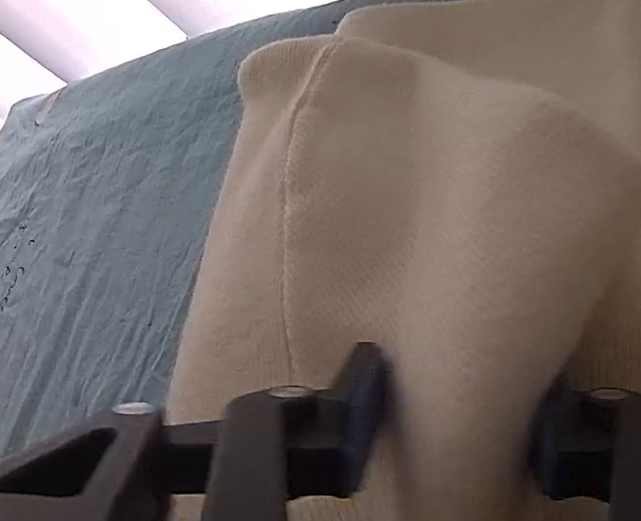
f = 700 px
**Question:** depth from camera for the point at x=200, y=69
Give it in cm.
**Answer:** approximately 41.7 centimetres

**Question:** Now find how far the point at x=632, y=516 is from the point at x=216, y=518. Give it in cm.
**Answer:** approximately 4.2 centimetres

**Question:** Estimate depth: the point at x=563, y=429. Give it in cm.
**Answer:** approximately 9.3 centimetres

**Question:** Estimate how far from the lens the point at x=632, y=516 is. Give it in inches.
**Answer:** approximately 2.5 inches

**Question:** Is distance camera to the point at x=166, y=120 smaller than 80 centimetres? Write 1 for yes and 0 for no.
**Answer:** 1

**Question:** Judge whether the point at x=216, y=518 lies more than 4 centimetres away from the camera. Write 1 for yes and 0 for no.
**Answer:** 1

